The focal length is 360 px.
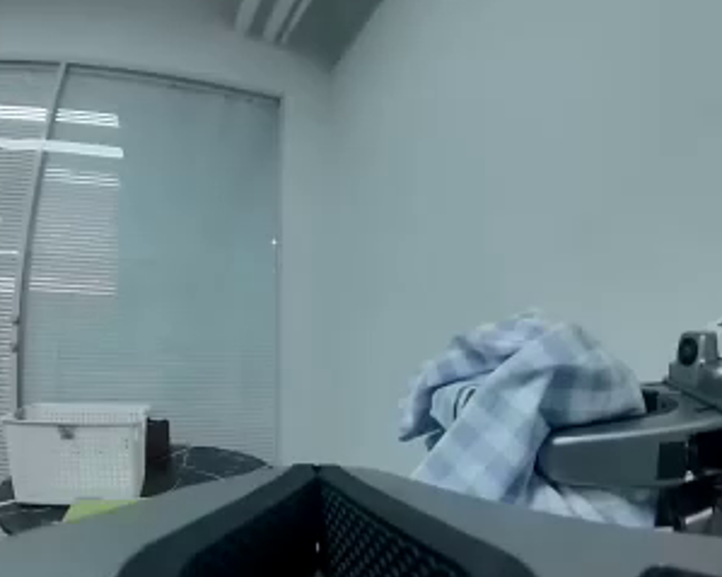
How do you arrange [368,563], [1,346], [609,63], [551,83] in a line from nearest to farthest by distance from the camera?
[368,563] < [609,63] < [551,83] < [1,346]

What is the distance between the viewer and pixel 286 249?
159.8cm

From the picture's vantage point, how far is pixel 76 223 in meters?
1.180

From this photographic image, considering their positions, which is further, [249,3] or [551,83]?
[249,3]

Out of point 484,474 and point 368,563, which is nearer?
point 368,563

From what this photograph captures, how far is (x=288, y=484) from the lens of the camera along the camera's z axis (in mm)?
95

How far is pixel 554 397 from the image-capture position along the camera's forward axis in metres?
0.175

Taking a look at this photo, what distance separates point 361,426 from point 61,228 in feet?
4.670

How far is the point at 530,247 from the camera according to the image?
82.8cm

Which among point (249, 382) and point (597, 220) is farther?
point (249, 382)

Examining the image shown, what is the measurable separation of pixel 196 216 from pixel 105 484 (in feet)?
3.592

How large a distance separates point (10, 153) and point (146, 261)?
0.766 metres

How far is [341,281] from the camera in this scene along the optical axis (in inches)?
61.19

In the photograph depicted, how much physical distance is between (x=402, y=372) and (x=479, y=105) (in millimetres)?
851

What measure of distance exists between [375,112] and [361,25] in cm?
62.9

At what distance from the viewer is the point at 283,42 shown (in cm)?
171.6

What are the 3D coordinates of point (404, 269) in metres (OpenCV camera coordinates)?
(0.145, -0.064, 1.214)

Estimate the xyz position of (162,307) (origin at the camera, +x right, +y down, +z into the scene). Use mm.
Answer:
(-790, 78, 1325)

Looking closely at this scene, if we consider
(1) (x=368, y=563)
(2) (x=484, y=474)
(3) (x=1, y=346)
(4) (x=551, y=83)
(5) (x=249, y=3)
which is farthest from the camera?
(5) (x=249, y=3)

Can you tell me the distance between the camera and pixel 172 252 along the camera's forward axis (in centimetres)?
136.6

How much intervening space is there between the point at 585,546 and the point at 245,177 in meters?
1.694

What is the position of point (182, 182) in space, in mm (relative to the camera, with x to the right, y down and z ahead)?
(-759, -462, 1412)

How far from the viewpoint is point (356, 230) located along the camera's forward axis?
1.496m
